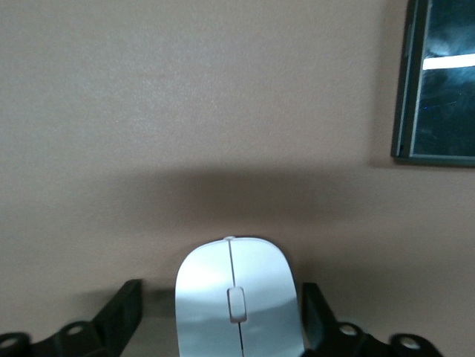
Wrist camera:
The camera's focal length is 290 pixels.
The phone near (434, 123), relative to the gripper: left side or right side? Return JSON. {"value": "right"}
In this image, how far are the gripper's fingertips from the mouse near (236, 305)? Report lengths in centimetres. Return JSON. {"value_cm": 3.1}
